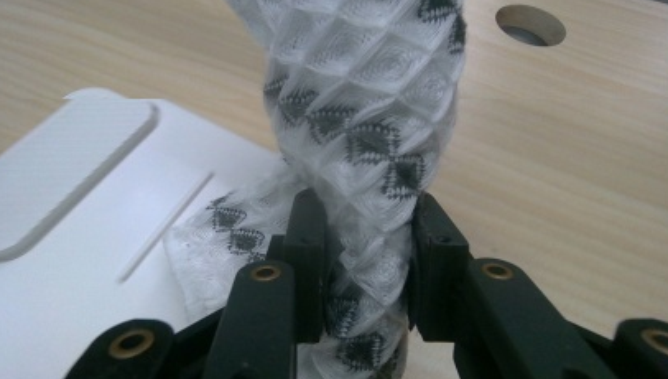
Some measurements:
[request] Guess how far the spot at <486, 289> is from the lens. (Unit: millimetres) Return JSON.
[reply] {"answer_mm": 65}
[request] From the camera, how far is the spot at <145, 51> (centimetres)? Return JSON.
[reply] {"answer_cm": 22}
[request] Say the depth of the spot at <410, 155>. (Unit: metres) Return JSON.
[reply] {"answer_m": 0.08}
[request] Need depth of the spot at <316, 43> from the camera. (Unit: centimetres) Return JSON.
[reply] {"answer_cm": 8}
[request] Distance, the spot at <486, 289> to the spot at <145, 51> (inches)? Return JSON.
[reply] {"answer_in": 9}
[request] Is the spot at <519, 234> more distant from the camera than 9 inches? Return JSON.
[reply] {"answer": false}
